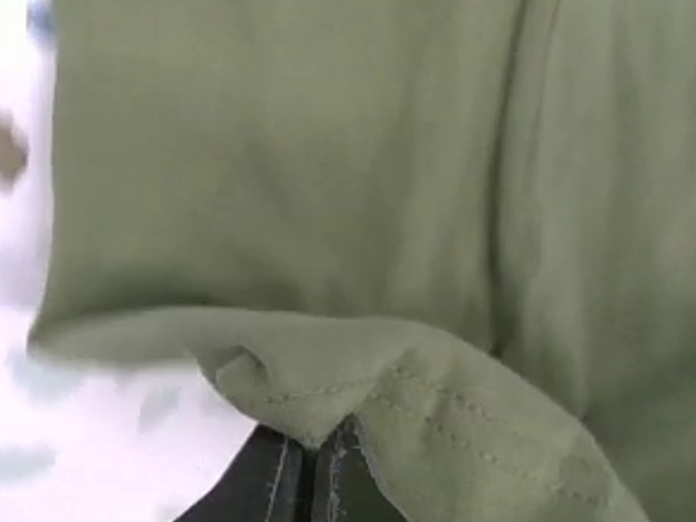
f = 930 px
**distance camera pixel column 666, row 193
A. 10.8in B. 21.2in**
A

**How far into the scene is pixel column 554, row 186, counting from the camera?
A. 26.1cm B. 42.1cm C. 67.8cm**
A

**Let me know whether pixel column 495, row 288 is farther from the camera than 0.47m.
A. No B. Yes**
A

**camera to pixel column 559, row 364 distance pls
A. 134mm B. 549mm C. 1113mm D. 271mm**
D

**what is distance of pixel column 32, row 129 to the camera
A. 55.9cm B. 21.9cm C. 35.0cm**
B

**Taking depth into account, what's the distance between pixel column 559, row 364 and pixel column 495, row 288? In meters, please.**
0.031m

